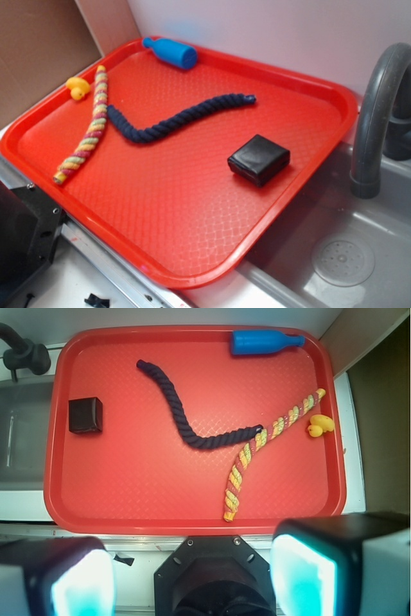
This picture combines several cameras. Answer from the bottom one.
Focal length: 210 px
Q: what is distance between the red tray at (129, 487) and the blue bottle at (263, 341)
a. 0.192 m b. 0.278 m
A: b.
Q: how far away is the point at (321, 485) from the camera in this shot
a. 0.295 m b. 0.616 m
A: a.
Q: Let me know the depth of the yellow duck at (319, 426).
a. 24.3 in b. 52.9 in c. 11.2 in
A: c.
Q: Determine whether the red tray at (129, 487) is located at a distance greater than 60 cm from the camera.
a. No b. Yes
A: a.
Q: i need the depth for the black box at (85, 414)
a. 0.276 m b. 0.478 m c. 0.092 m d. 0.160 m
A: a.
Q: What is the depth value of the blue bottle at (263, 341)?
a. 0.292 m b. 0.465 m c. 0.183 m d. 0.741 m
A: a.
